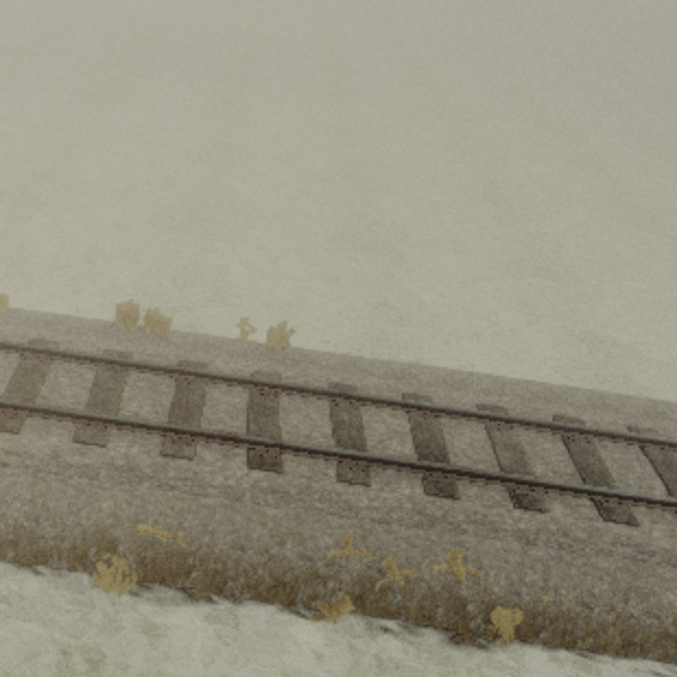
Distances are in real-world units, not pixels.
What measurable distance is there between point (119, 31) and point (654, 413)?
109 ft

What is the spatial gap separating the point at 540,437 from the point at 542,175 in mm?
18980

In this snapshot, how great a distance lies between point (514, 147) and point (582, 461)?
22.1 metres

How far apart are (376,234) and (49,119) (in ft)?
42.9

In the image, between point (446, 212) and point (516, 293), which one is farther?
point (446, 212)

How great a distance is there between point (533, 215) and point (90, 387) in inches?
753

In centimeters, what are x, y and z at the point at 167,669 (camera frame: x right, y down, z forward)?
(-238, 451, 943)

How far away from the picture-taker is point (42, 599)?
946 cm

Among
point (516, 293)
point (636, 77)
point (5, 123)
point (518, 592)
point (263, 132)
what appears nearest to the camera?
point (518, 592)

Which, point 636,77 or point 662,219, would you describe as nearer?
point 662,219

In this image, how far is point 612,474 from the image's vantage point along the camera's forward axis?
1315cm

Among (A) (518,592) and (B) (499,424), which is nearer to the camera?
(A) (518,592)

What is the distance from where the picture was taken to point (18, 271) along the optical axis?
53.5 feet

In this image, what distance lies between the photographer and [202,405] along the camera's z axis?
11.9 metres

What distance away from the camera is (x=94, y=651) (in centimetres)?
931

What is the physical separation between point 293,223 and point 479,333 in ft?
22.1

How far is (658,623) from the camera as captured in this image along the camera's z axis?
11.1 meters

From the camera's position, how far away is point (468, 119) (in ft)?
114

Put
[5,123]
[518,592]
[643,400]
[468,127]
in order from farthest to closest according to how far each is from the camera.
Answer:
[468,127]
[5,123]
[643,400]
[518,592]
